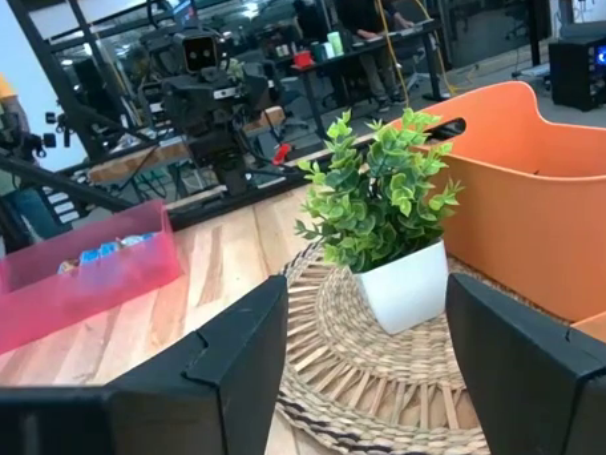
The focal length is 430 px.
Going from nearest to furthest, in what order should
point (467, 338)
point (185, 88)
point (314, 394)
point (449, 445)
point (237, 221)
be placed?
point (467, 338)
point (449, 445)
point (314, 394)
point (185, 88)
point (237, 221)

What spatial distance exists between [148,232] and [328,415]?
503 millimetres

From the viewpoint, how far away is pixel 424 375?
0.960 ft

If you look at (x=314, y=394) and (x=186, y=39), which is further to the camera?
(x=186, y=39)

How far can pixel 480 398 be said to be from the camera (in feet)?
0.283

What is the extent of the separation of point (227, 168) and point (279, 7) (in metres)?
3.404

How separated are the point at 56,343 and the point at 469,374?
542 mm

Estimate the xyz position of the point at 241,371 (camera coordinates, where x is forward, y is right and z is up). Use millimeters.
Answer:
(69, -9, -22)

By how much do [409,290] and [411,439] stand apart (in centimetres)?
10.3

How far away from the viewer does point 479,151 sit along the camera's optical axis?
47.5cm

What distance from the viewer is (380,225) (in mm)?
291

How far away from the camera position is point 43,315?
53.5 centimetres

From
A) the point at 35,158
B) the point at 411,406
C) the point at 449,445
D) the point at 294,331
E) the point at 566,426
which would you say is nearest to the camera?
the point at 566,426

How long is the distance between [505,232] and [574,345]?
24.4 centimetres

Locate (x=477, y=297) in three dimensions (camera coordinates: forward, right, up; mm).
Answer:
(87, 36, -14)

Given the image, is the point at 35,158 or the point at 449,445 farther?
the point at 35,158

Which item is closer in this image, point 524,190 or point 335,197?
point 524,190

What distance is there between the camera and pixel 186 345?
0.232 feet

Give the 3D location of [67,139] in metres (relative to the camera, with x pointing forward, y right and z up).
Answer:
(1.933, -1.012, 0.382)

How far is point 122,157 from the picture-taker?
1.735 meters

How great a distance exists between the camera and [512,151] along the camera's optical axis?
1.542ft

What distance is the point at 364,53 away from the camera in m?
3.827

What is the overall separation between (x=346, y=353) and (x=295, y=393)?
0.051m
